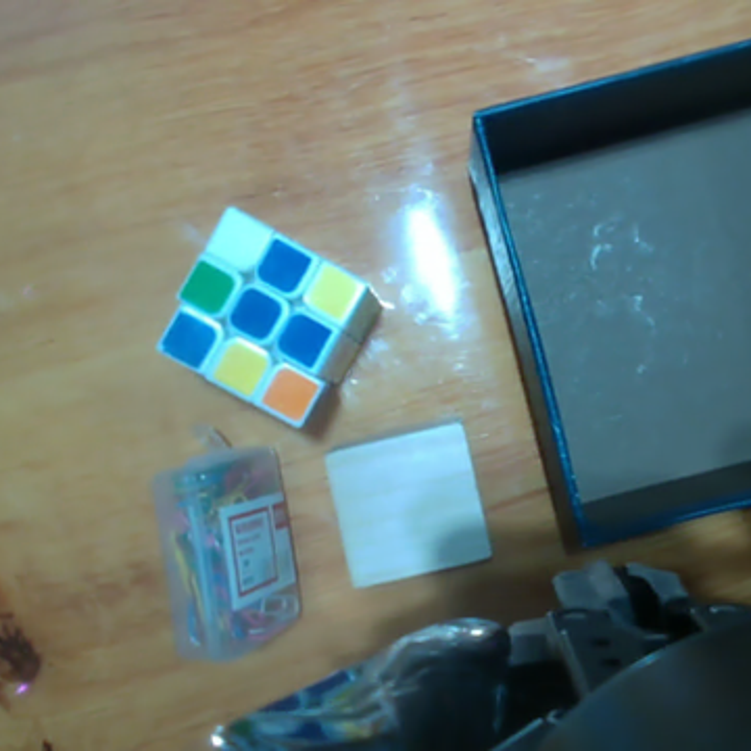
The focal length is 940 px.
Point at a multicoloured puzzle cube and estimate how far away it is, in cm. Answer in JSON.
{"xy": [278, 311], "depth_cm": 31.8}
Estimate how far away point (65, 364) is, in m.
0.37
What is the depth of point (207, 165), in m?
0.37
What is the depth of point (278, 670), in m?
0.37
